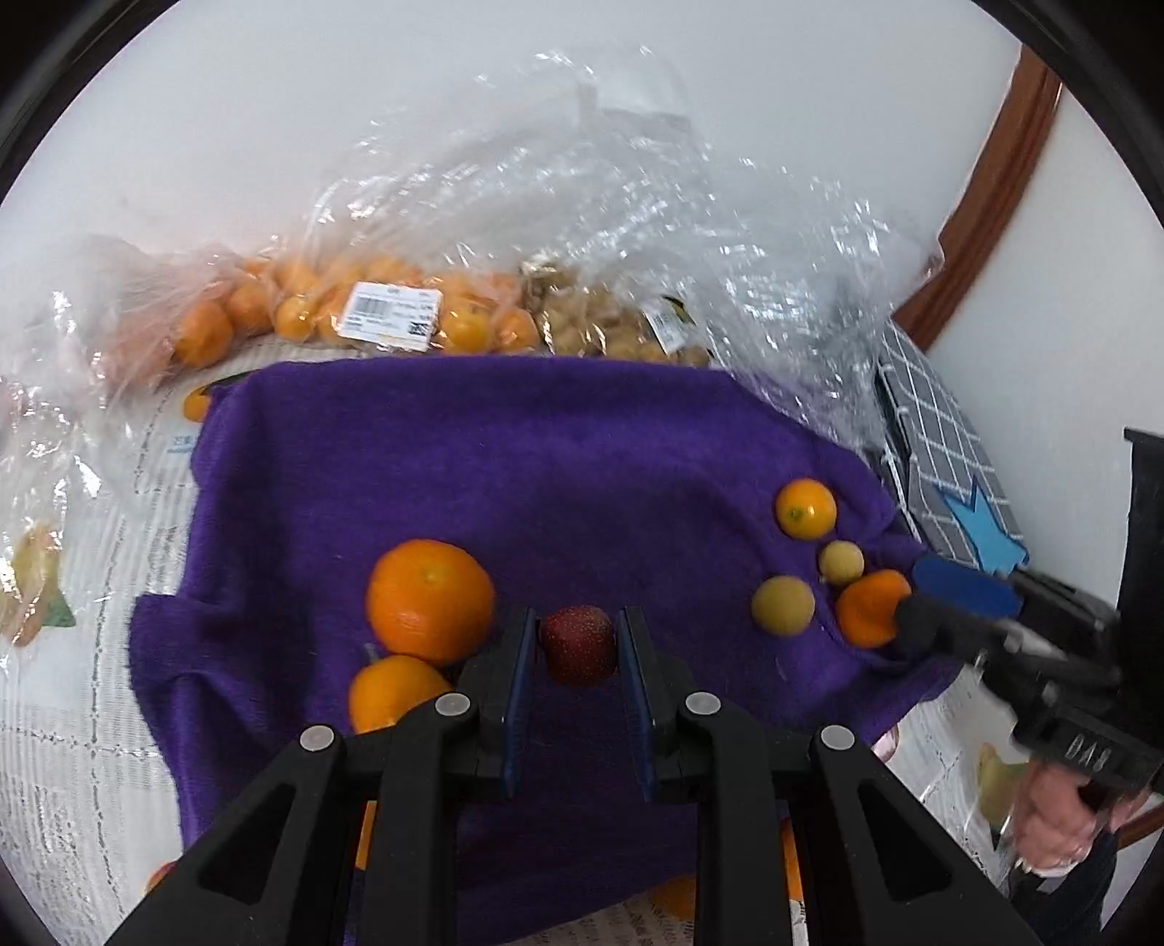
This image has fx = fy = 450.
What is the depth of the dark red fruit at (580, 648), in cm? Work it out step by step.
Actual span ≈ 2.2 cm
Endpoints: (570, 608), (589, 685)
Apparent span = √((589 - 570)² + (685 - 608)²) = 79 px
Depth = focal length × actual span / apparent span = 450 × 2.2 / 79 = 12.5 cm
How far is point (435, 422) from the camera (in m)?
0.195
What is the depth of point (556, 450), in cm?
21.7
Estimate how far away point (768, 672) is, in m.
0.167
